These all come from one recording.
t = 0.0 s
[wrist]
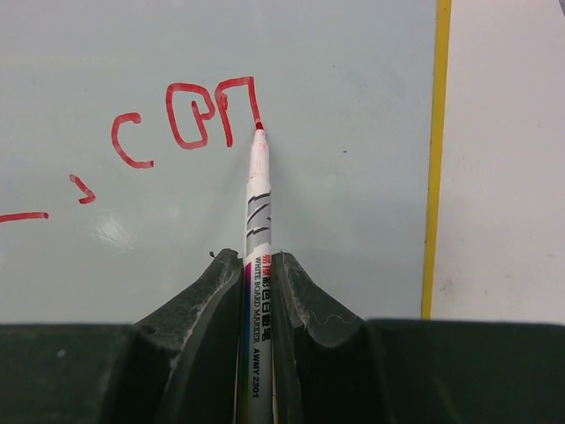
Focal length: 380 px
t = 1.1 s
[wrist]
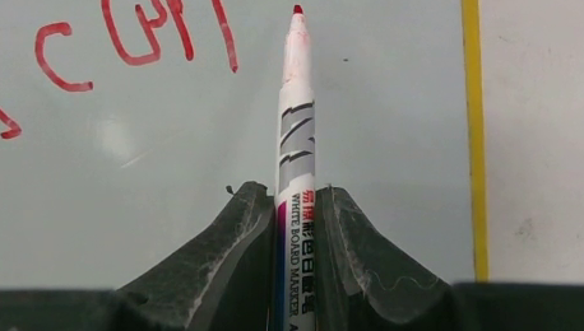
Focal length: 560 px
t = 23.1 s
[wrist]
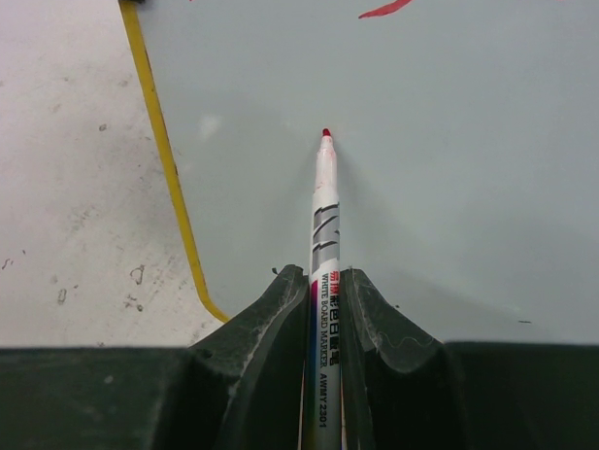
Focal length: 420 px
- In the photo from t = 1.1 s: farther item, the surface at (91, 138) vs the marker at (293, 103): surface at (91, 138)
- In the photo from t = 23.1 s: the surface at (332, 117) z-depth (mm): 167
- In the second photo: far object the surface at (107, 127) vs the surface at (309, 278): surface at (107, 127)
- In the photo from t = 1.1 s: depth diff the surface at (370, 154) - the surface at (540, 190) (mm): -119
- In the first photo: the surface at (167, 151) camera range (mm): 164
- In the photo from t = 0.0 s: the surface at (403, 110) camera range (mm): 179
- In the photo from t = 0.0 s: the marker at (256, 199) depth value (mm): 142
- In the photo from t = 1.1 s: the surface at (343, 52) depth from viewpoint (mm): 195
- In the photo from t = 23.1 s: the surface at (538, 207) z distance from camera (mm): 165
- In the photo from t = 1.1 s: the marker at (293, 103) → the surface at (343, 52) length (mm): 59
